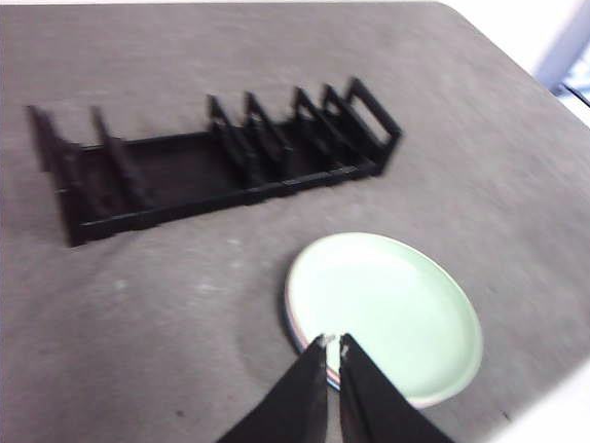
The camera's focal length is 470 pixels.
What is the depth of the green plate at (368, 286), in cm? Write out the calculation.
True size ≈ 22.3 cm
Opposite edges: (292, 267), (480, 359)
Apparent size = √((480 - 292)² + (359 - 267)²) = 209 px
Distance from the camera = focal length · true size / apparent size = 470 · 22.3 / 209 = 50.1 cm
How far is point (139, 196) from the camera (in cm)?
48.0
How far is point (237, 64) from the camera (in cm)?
72.9
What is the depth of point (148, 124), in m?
0.59
